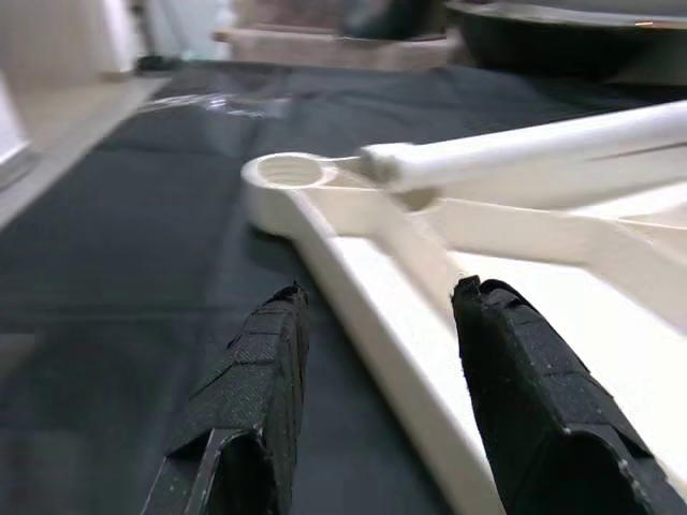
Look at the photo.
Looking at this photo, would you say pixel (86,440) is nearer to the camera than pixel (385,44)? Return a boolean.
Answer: True
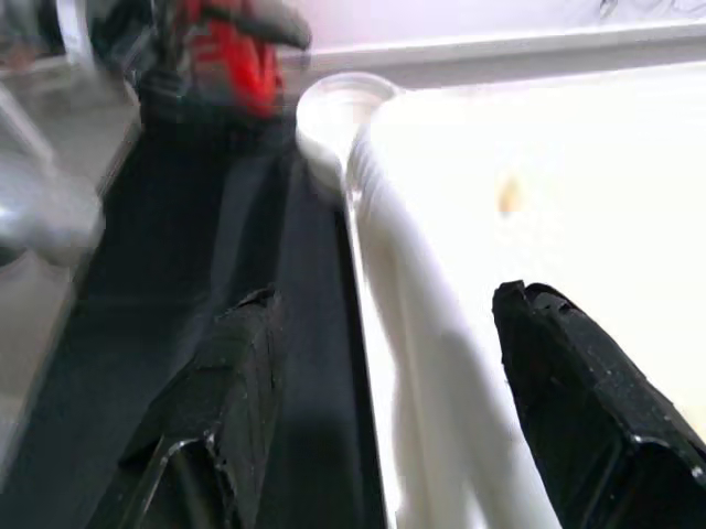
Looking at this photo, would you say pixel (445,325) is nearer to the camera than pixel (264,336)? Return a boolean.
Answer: False
